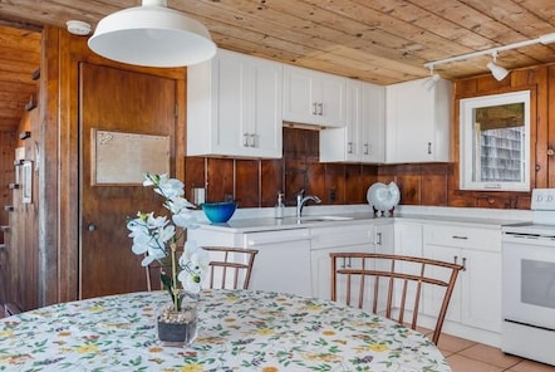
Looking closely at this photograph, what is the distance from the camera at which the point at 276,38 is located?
9.91 ft

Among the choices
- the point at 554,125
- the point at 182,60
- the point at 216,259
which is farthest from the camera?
the point at 554,125

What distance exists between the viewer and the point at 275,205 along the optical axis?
3943mm

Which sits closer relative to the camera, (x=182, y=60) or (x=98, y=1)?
(x=182, y=60)

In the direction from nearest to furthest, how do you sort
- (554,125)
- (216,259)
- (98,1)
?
1. (98,1)
2. (216,259)
3. (554,125)

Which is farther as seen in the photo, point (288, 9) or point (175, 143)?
point (175, 143)

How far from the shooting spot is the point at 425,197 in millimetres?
4443

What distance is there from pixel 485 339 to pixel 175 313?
299cm

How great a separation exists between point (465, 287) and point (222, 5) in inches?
105

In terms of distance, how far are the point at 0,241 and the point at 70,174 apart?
585 cm

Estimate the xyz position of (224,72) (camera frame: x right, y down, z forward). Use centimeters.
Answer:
(-37, -79, 322)

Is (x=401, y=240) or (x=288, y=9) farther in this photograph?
(x=401, y=240)

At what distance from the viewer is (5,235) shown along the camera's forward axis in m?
4.18

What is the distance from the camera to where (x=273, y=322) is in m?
1.46

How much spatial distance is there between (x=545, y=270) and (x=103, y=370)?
2.96 meters

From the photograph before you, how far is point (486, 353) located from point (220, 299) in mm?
2415

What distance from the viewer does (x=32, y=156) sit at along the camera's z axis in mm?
3206

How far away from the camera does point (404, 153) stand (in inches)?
169

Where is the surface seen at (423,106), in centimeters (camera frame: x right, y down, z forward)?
(126, -69, 415)

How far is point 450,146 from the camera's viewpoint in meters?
4.21

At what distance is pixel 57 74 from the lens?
2.74 meters

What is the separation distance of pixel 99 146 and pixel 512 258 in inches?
111

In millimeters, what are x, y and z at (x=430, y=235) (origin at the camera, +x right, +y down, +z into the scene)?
(1193, 388, 3792)
